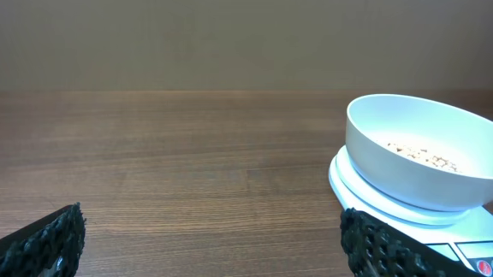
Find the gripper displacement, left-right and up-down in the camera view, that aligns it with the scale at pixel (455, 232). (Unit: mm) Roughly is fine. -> 236 millimetres right; 147 millimetres down
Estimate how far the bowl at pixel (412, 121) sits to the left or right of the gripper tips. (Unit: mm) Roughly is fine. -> 255 millimetres right
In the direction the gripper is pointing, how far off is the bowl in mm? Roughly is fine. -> 260 millimetres
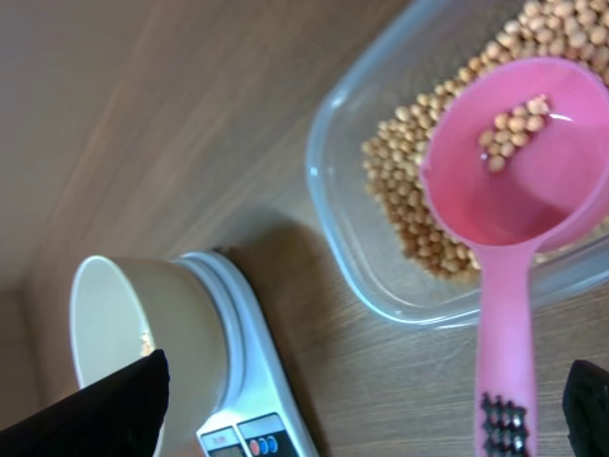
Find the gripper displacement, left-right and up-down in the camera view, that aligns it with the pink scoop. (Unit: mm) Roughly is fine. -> 63 millimetres right; 5 millimetres up
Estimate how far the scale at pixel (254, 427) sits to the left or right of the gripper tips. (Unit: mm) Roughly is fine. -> 96 millimetres left
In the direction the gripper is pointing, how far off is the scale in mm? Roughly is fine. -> 171 millimetres
